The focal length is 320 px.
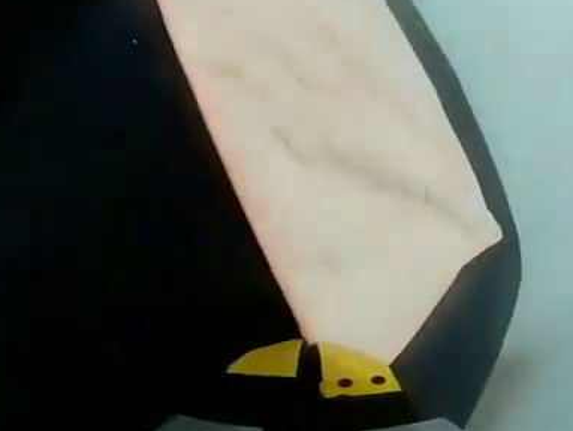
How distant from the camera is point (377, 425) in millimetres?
63

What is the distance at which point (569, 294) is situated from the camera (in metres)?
0.385

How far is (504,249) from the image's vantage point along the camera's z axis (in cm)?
38.0

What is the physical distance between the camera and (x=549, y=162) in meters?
0.401

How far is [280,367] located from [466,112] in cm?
52.4

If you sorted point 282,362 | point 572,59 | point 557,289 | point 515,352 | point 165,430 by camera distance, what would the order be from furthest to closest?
1. point 515,352
2. point 557,289
3. point 572,59
4. point 282,362
5. point 165,430

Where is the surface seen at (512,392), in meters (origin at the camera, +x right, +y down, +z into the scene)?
(0.471, 0.397, 0.472)

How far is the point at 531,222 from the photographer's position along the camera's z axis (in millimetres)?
443

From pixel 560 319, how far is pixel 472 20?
0.608 meters

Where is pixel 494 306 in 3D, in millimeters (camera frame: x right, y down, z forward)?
(231, 107, 291)

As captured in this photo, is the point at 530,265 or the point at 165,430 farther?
the point at 530,265

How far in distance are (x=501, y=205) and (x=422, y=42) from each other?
30.1 cm

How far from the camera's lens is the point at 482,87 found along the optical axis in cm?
47.7

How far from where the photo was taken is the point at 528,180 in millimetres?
439

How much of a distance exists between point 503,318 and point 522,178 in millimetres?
284

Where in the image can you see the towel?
[317,139]

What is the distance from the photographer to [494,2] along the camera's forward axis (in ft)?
1.335

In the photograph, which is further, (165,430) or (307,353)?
(307,353)
